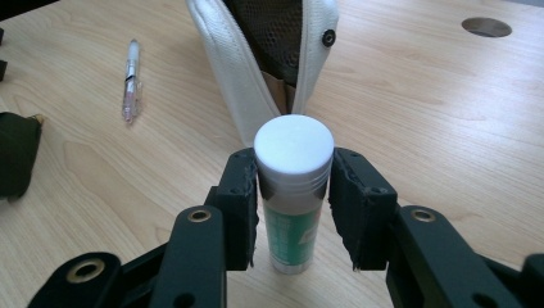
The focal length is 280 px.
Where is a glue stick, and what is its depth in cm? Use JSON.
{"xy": [294, 193], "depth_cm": 8.0}
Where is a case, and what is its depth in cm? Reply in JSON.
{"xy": [257, 71], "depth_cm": 16.1}
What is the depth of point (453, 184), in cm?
18.5
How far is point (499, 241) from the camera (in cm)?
15.9
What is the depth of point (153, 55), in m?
0.31
